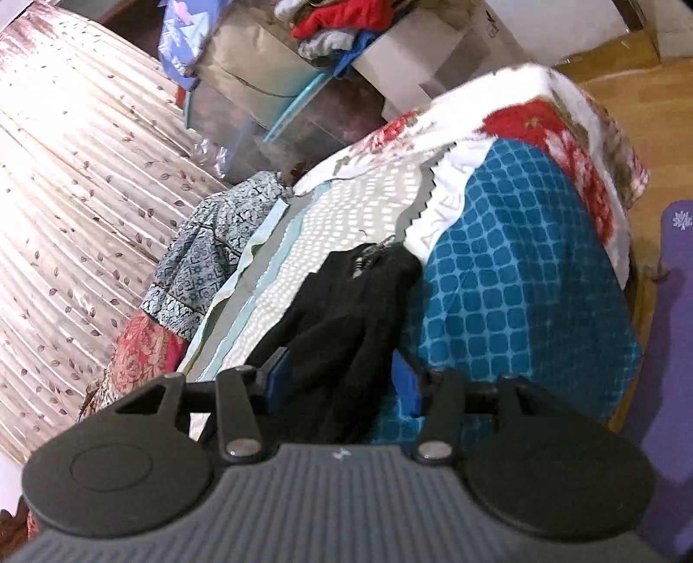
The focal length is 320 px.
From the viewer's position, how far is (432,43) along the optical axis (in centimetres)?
49.1

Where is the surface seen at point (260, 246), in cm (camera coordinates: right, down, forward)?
(-17.6, -7.3, 68.8)

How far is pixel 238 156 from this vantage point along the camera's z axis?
1200mm

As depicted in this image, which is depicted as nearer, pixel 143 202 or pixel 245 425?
pixel 245 425

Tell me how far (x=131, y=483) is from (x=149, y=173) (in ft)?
5.26

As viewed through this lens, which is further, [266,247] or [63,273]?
[63,273]

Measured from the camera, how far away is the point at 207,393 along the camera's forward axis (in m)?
0.08

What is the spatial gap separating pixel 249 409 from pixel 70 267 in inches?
63.18

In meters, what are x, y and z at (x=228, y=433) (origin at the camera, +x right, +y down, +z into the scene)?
(-0.024, 0.032, 0.060)

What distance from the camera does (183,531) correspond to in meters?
0.03

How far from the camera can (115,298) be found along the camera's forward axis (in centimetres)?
123.1

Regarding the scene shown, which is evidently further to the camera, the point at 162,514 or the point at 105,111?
the point at 105,111

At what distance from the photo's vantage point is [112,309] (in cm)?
122.0

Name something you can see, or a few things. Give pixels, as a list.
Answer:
- bed [559, 269]
- teal checked blanket [511, 277]

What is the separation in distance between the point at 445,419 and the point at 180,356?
34.18 inches

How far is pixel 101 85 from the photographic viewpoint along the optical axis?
1.13 meters

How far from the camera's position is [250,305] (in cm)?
46.9

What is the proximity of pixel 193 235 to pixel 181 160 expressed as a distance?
680 mm
